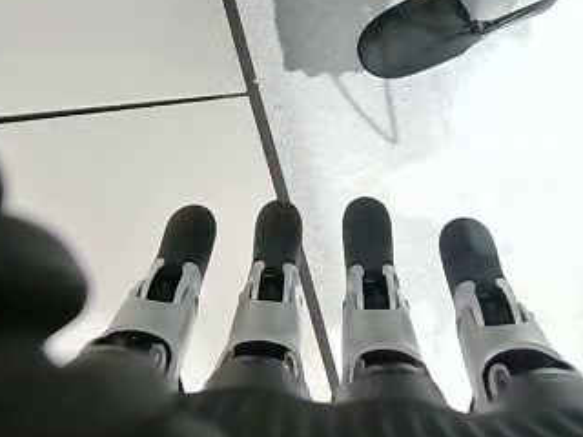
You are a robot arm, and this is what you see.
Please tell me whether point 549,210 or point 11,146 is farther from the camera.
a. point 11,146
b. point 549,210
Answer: b.
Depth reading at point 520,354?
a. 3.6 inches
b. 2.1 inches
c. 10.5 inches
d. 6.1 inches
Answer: a.
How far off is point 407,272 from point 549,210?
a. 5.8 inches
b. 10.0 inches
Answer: a.
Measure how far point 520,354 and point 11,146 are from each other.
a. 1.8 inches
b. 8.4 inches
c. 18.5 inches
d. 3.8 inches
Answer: b.
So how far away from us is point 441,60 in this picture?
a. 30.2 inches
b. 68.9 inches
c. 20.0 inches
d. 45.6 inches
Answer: c.
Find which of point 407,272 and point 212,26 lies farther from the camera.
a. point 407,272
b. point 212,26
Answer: a.
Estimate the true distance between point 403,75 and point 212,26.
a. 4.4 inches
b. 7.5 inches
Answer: b.
